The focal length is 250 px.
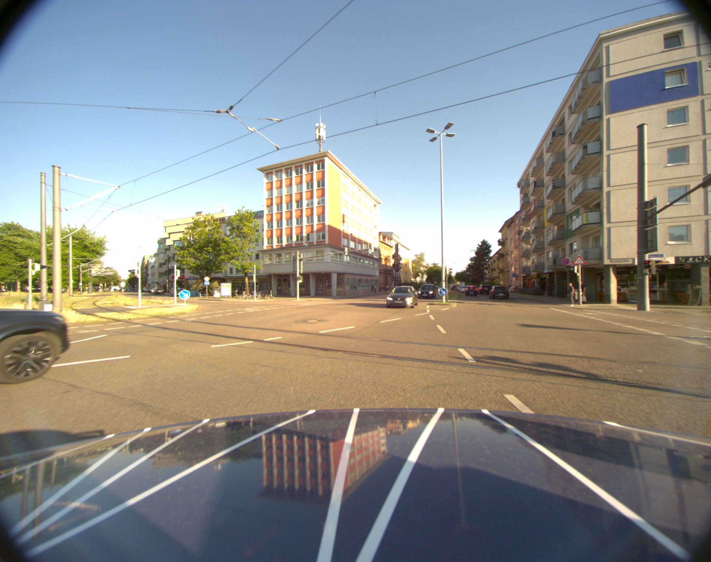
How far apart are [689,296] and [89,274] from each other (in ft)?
313

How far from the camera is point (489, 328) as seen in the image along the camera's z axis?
900 centimetres

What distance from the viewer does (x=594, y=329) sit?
28.6 ft

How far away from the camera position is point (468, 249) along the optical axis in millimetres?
50579

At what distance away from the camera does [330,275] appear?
153 feet

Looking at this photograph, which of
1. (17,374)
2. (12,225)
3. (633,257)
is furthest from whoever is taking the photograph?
(12,225)

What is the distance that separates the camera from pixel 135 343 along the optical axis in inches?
288

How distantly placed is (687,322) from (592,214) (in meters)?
12.2

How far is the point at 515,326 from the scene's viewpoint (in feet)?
31.1

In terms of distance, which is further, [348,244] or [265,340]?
[348,244]

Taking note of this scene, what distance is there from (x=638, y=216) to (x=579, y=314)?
27.1 ft

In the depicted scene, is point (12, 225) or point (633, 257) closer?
point (633, 257)

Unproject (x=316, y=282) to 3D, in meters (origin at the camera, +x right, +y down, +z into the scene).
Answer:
(-7.09, -0.17, 43.67)

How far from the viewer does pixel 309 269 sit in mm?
40278

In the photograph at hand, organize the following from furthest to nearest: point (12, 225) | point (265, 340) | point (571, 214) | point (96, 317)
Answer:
point (12, 225), point (571, 214), point (96, 317), point (265, 340)

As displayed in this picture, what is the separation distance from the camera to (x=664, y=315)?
1362cm

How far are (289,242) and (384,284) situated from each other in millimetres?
31701

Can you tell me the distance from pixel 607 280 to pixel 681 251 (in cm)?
438

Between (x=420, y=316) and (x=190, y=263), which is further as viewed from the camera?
(x=190, y=263)

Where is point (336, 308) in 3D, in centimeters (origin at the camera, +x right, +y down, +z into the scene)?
(-141, 169, 1719)

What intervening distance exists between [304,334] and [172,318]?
358 inches

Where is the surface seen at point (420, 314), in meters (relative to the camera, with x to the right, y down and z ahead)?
(3.30, 1.60, 12.88)

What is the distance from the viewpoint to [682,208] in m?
17.7
